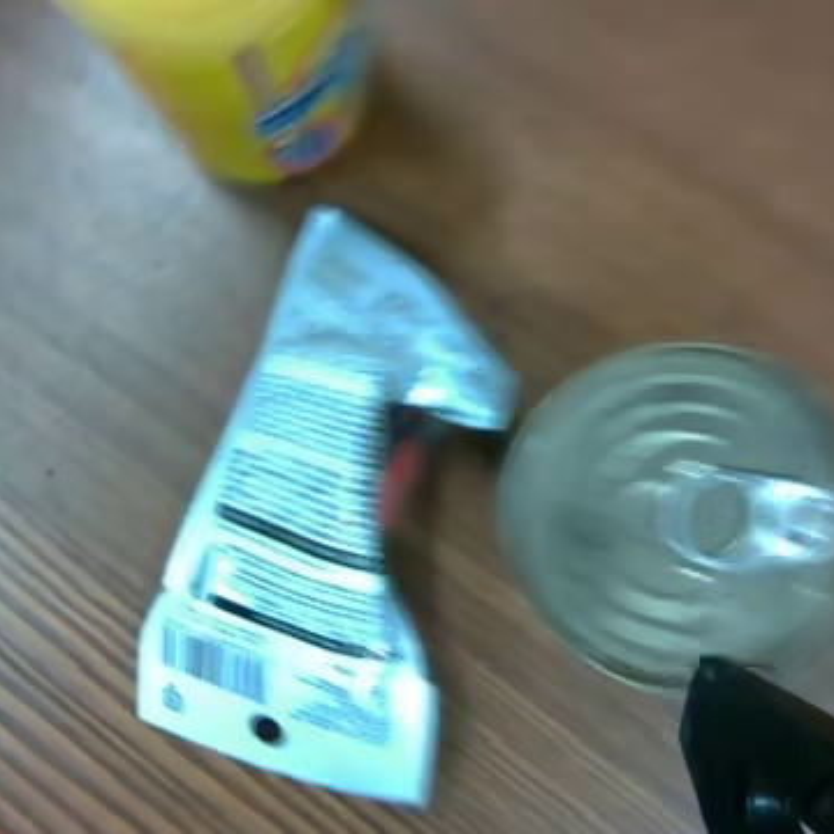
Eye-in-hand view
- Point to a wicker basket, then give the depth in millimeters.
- not in view
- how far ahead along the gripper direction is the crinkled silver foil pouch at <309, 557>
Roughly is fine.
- 72 millimeters
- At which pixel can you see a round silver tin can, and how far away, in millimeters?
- <679, 515>, 161 millimeters
